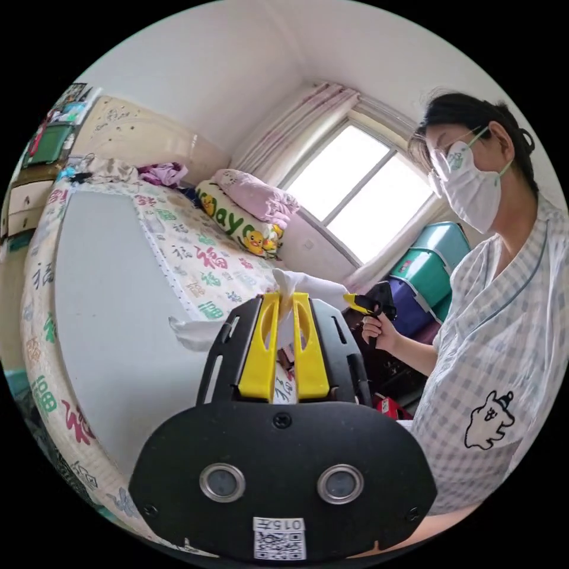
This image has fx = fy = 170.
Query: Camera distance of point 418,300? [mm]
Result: 1020 mm
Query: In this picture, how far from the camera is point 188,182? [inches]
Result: 62.3 in
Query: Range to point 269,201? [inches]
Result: 46.8 in
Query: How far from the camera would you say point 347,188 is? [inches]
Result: 69.4 in
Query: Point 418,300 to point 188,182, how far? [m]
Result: 2.666 m
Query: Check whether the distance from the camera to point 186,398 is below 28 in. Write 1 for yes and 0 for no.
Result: 1
